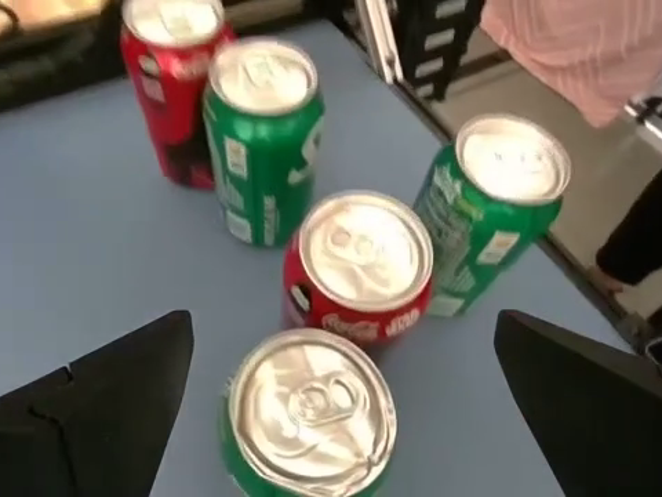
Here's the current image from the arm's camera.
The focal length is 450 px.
**Any idea how far the cans @ (362, 283) is from pixel (164, 298)? Use mm. Leave out the unit.**
163

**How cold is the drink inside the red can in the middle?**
I can't tell its temperature from a photo.

**Length of the straight line joining pixel (17, 372) and pixel (447, 370)? Use mm. Leave out the unit.**
260

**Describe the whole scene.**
Five soda cans, some green and some red, stand on a blue-grey tabletop. Two black gripper fingers reach in from the lower left and lower right, with a green can between them at the bottom. Beyond the table's edge there is a pale floor and some pinkish fabric in the blurry background.

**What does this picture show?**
It shows a gripper's view of red and green drink cans standing on a blue-grey table.

